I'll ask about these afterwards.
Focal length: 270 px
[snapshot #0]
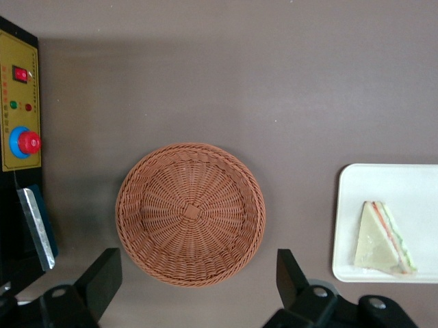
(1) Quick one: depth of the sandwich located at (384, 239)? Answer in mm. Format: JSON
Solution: {"estimate_mm": 577}
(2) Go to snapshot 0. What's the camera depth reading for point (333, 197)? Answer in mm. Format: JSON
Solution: {"estimate_mm": 569}
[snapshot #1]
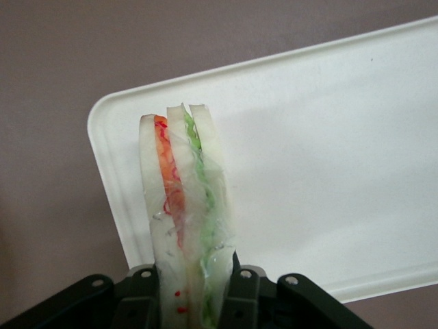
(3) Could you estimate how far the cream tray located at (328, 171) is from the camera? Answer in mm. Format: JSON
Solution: {"estimate_mm": 273}
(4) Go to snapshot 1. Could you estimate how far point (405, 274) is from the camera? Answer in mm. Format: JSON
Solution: {"estimate_mm": 292}
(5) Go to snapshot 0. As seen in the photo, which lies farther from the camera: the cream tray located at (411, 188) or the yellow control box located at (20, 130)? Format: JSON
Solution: {"estimate": "cream tray"}
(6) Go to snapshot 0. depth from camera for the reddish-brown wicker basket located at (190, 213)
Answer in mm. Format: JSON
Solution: {"estimate_mm": 556}
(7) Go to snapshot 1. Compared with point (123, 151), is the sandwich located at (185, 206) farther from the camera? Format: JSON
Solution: {"estimate": false}
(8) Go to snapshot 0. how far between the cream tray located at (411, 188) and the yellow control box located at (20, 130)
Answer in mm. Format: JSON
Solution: {"estimate_mm": 779}
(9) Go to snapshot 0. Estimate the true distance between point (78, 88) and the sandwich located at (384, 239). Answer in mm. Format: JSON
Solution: {"estimate_mm": 726}
